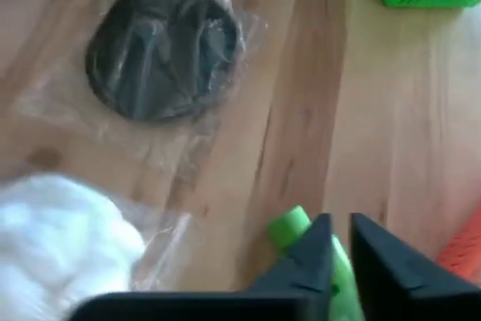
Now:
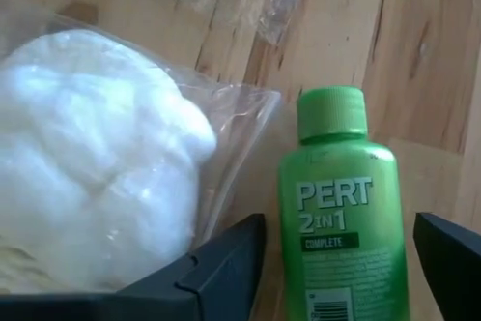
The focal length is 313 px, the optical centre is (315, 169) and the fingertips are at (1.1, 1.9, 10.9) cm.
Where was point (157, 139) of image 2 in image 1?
[103, 252]
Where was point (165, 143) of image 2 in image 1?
[109, 254]
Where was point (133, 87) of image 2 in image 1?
[88, 217]
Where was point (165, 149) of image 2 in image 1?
[109, 258]
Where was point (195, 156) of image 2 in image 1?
[129, 259]
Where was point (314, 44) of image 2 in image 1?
[216, 180]
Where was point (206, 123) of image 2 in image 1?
[139, 238]
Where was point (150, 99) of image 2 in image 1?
[99, 225]
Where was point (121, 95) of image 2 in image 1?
[78, 224]
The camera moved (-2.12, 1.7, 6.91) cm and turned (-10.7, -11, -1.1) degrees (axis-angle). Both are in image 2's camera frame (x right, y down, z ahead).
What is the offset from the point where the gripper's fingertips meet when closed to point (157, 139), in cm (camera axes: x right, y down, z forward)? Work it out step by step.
Same point in image 1: (103, 252)
Lens distortion: small
With the camera's turn undone = (103, 252) rotated by (10.7, 11, 1.1) degrees = (185, 184)
Disparity in y = 184 - 139 = 45 px
Pixels from centre = 184 - 169 = 15 px
Depth = (focal length * move down - pixels from centre * move ahead) / disparity = (313 * 1.7 - 15 * 6.91) / 45 = (532.1 - 103.65) / 45 = 428.45 / 45 = 9.5 cm
Right of the camera = (x - centre x) * depth / focal length = (157 - 315) * 9.5 / 313 = -4.8 cm
Down from the camera = (y - centre y) * depth / focal length = (139 - 169) * 9.5 / 313 = -0.9 cm
From the fingertips = (right, down, depth) - fingertips = (-4.8, -0.9, 9.5) - (1.1, 1.9, 10.9) = (-5.9, -2.8, -1.4) cm
Is that point where the fingertips would close? no
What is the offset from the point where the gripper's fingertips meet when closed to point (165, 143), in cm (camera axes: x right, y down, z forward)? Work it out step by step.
Same point in image 1: (109, 254)
Lens distortion: small
With the camera's turn undone = (109, 254) rotated by (10.7, 11, 1.1) degrees = (190, 185)
Disparity in y = 185 - 143 = 42 px
Pixels from centre = 185 - 169 = 16 px
Depth = (focal length * move down - pixels from centre * move ahead) / disparity = (313 * 1.7 - 16 * 6.91) / 42 = (532.1 - 110.56) / 42 = 421.54 / 42 = 10.0 cm
Right of the camera = (x - centre x) * depth / focal length = (165 - 315) * 10.0 / 313 = -4.8 cm
Down from the camera = (y - centre y) * depth / focal length = (143 - 169) * 10.0 / 313 = -0.8 cm
From the fingertips = (right, down, depth) - fingertips = (-4.8, -0.8, 10.0) - (1.1, 1.9, 10.9) = (-5.9, -2.7, -0.9) cm
Is that point where the fingertips would close? no
